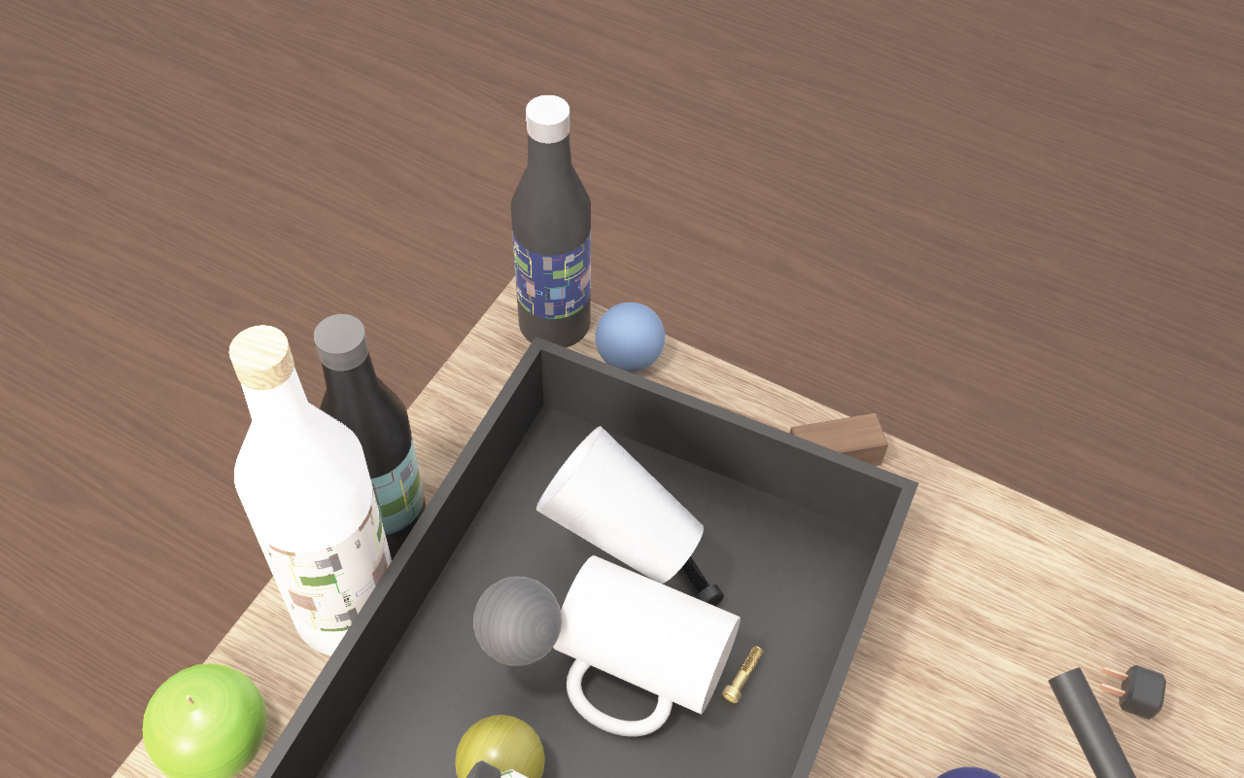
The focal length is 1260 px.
depth from camera for the ball near (x=517, y=620)
Answer in meters. Round it. Digits only.

0.78

Order the bottle near (x=371, y=423) and the point at (x=128, y=485) by distance to the camera: which is closest?

bottle near (x=371, y=423)

What distance is the bolt near (x=742, y=676) from the camera at in meters? Round it. Digits only.

0.86

Is the point at (x=649, y=353) further back in the scene than the point at (x=673, y=321)? True or false?

False.

